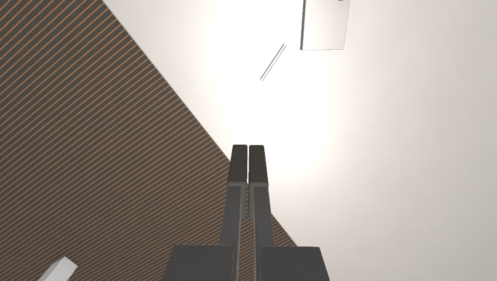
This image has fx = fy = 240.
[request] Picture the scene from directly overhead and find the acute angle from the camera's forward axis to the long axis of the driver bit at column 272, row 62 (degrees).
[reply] 38
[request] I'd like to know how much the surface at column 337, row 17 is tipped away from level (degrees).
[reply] 0
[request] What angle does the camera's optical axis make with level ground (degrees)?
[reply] 68
